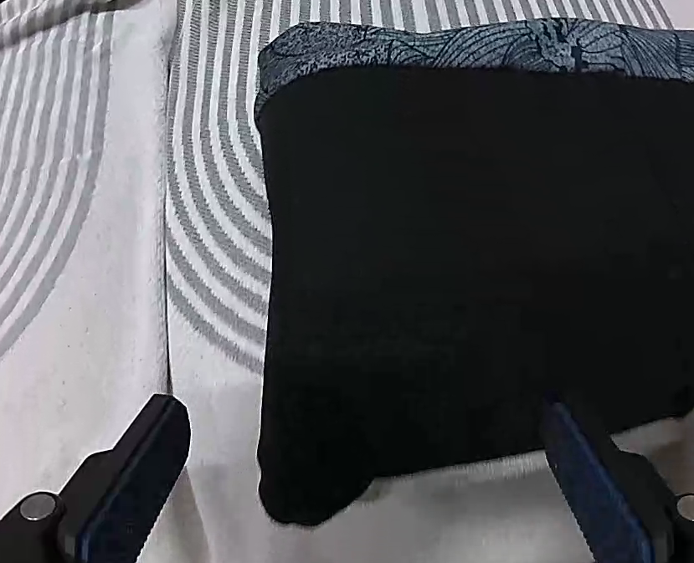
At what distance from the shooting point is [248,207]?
270 millimetres

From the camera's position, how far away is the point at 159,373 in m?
0.257

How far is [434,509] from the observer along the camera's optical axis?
24.1cm

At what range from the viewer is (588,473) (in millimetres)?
86

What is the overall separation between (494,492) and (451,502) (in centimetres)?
2.3

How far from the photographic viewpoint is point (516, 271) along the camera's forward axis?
0.173m

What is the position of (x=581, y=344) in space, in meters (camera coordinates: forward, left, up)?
(0.168, -0.083, -0.023)

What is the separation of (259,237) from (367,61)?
0.110 metres

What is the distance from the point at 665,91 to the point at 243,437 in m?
0.266

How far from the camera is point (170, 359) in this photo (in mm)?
259

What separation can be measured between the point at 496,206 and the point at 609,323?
6.0 cm

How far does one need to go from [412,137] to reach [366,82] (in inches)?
1.21

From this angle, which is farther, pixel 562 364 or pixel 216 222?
pixel 216 222

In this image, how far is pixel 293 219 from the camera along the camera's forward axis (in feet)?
0.586

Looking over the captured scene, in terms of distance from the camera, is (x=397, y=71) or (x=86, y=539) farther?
(x=397, y=71)

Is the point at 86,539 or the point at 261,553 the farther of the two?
the point at 261,553

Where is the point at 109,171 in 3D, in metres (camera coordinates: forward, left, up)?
(0.282, 0.144, 0.064)

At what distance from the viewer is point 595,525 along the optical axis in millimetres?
80

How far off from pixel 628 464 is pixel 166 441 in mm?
90

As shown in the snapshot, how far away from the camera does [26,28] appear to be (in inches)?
11.46

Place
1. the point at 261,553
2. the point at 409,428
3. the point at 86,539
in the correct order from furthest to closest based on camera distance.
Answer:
the point at 261,553 > the point at 409,428 > the point at 86,539

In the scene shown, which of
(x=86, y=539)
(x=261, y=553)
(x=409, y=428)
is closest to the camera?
(x=86, y=539)

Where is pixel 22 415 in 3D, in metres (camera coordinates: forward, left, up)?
(0.241, 0.183, -0.077)
